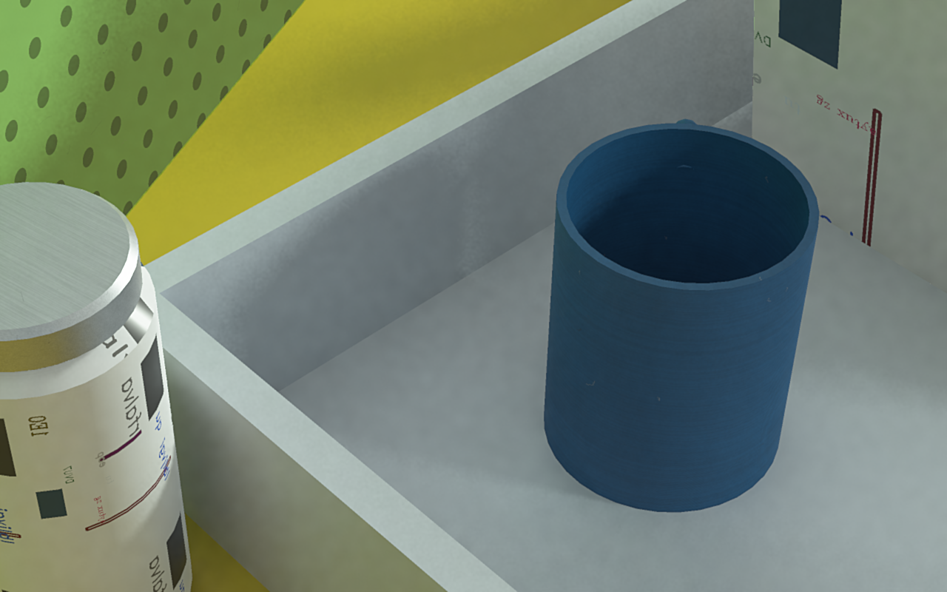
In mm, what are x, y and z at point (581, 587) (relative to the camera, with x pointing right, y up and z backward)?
(34, -92, -593)

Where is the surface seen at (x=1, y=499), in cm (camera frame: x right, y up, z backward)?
(-12.8, -5.5, -51.0)

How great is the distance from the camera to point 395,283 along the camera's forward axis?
671 millimetres

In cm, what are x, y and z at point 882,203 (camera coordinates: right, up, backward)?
(15.1, 3.4, -69.5)

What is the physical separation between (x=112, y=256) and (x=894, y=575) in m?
0.270

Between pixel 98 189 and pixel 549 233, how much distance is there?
332 mm

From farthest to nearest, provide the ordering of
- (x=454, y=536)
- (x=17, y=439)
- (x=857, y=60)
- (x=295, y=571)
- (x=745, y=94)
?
(x=745, y=94) > (x=857, y=60) > (x=454, y=536) > (x=295, y=571) > (x=17, y=439)

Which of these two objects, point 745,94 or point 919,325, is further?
point 745,94

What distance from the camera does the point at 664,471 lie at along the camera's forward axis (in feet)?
1.980

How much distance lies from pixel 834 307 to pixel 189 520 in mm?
247

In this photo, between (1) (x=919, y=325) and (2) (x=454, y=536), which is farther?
(1) (x=919, y=325)

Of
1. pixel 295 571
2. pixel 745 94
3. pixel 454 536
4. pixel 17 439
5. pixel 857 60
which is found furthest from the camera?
pixel 745 94

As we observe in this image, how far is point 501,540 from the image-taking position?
1.990 ft

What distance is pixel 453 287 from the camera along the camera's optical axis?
2.284 feet

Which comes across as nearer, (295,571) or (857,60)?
(295,571)

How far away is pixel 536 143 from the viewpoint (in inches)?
27.10

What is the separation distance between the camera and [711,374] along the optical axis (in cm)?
57.5

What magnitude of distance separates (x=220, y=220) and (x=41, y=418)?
0.807 feet

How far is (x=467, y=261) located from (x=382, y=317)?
1.66 inches

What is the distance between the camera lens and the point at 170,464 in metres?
0.543

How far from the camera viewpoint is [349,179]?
2.059 ft

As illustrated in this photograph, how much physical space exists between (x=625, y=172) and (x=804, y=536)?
13.1cm

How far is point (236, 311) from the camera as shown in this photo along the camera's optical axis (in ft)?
2.020
